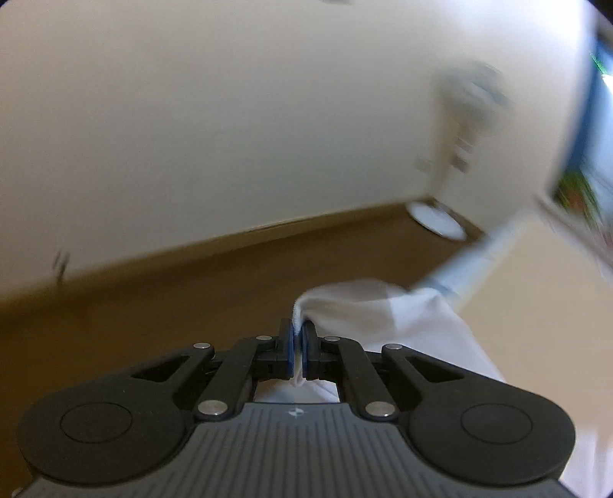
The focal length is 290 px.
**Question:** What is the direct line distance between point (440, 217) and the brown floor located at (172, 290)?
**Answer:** 167.0 cm

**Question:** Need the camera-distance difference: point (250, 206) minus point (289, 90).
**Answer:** 22.7 cm

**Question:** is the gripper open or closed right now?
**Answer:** Closed, or very nearly closed

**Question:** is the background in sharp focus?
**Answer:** No, the background is blurry, while the gripper in the foreground is fairly sharp.

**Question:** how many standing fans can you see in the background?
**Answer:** There is one standing fan.

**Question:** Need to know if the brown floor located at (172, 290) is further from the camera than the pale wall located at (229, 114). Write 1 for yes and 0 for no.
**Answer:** 1

